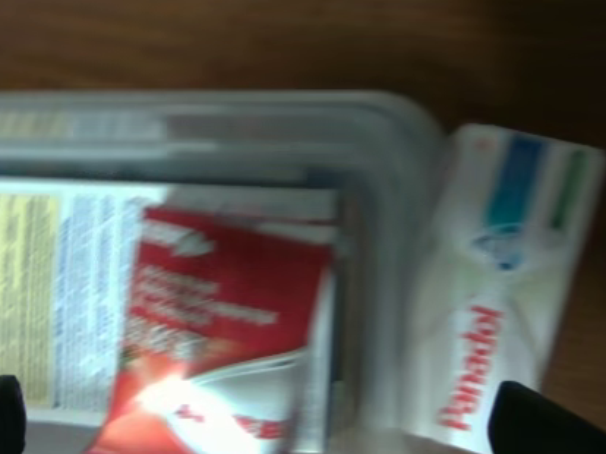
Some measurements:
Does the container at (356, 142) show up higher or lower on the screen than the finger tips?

higher

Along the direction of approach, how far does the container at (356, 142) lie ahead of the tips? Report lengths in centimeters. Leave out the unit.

14.1

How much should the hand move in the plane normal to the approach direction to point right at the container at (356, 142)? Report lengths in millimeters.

right: 44 and up: 24

